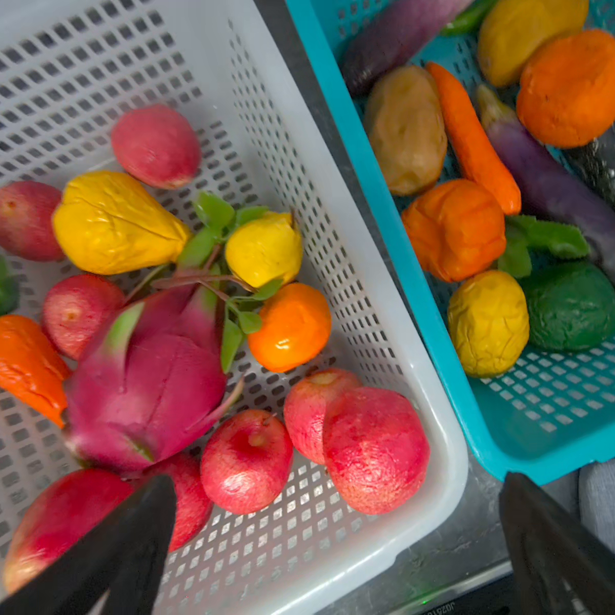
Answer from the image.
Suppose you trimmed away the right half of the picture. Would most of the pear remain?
yes

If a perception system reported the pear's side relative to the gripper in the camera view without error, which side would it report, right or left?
left

